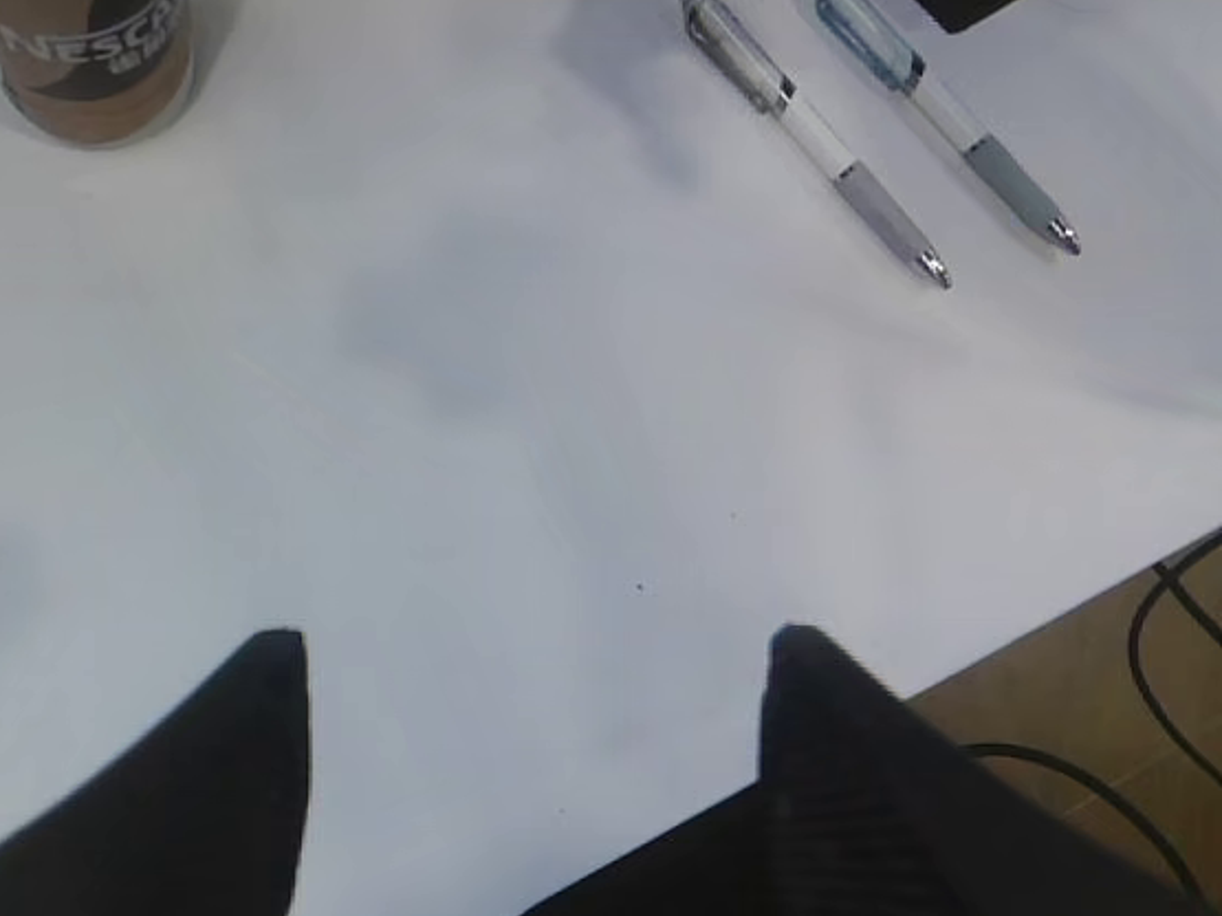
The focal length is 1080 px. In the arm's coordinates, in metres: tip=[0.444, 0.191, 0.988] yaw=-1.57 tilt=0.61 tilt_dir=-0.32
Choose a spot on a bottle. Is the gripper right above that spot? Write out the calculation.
Bottle: at (80, 9)
Spot straight below the gripper: (373, 667)
Error right in the picture ≈ -0.083 m
Error up in the picture ≈ 0.158 m
Picture right, in the arm's axes = (cos(yaw), sin(yaw)) = (cos(-1.57), sin(-1.57)) = (0.001, -1.000)
Picture up, in the arm's axes = (-sin(yaw), cos(yaw)) = (1.000, 0.001)
Move = error right * picture right + error up * picture up = -0.083 * (0.001, -1.000) + 0.158 * (1.000, 0.001) = (0.158, 0.083) m
Goal = tip + move = (0.444, 0.191) + (0.158, 0.083) = (0.602, 0.274) m
Length of the move = sqrt(0.158^2 + 0.083^2) = 0.178 m
Lined up (within 0.02 m)? 0.178 >= 0.02, so no
